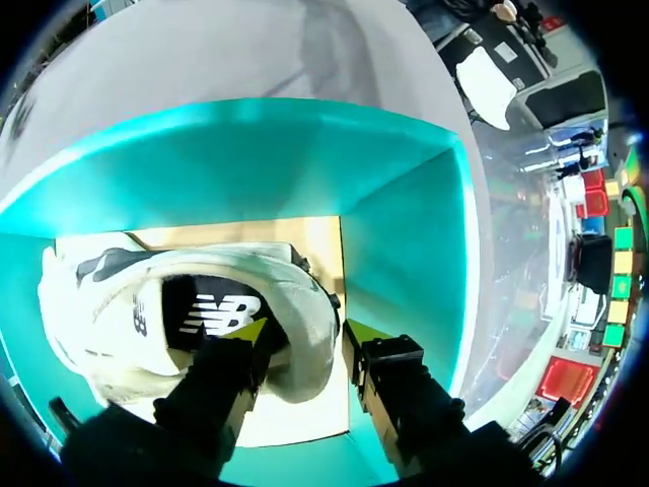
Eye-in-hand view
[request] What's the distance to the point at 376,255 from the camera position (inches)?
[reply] 5.4 in
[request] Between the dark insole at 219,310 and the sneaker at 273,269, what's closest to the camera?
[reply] the sneaker
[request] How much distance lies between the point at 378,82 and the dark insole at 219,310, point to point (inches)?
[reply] 12.3 in
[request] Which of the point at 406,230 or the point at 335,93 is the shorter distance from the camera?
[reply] the point at 406,230
